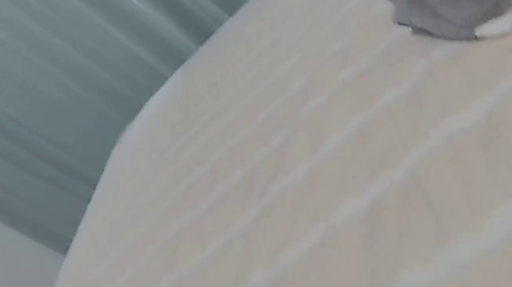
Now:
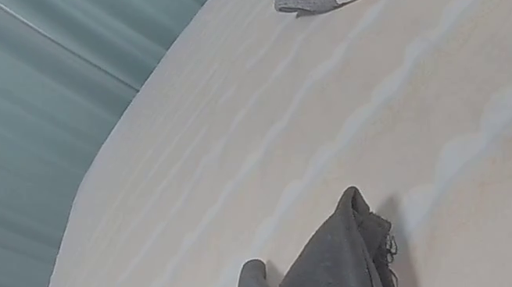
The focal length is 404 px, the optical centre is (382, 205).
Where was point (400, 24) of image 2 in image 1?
out of view
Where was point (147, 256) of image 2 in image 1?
[201, 271]
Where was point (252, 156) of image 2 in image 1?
[353, 204]
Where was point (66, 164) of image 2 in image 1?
[109, 110]
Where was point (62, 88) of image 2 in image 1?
[116, 33]
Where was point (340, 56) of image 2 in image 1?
[483, 112]
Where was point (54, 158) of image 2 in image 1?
[98, 102]
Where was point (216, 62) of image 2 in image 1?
[299, 52]
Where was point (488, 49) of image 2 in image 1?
out of view
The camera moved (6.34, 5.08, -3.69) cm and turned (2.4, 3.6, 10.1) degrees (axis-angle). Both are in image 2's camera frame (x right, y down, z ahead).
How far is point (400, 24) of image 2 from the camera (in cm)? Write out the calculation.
Match in image 1: out of view, so can't triangulate
Depth ≈ 23.8 cm
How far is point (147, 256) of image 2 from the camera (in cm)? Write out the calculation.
Match in image 1: (201, 271)
Lens distortion: too large to triangulate
Depth ≈ 36.1 cm
